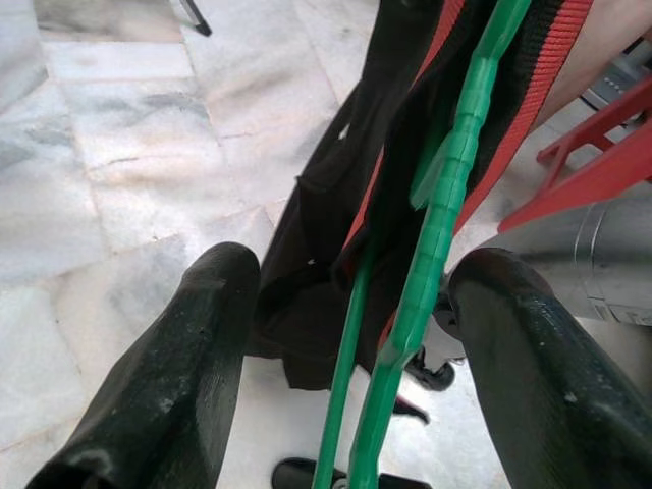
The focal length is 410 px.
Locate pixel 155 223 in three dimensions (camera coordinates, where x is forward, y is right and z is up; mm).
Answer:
(792, -337, 47)

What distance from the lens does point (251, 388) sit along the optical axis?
71.1 centimetres

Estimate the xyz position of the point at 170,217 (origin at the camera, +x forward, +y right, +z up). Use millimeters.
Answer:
(803, -311, 59)

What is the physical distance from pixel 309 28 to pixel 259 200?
519 mm

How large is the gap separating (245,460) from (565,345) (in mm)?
699

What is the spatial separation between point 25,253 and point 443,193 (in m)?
0.854

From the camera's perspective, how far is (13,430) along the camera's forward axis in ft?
2.034

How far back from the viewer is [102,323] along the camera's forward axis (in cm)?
70.3

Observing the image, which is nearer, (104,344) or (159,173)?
(104,344)

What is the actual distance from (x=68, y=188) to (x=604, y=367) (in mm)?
916

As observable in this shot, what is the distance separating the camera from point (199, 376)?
6.0cm

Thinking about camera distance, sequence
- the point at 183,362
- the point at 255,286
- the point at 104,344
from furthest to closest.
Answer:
the point at 104,344, the point at 255,286, the point at 183,362

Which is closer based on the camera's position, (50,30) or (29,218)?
(29,218)

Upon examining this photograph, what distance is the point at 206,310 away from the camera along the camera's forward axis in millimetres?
68

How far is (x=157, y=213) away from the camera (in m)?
0.801

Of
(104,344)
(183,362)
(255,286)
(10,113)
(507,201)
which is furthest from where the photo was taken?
(507,201)

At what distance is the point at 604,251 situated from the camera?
0.286 metres

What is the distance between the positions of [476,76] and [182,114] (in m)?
0.920

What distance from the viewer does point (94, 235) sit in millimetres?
759

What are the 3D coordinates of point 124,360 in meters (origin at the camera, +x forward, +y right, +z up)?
(0.064, -0.032, -0.018)

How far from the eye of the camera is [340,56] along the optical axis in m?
1.040

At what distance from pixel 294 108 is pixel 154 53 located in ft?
1.146

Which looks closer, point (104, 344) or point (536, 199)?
point (104, 344)
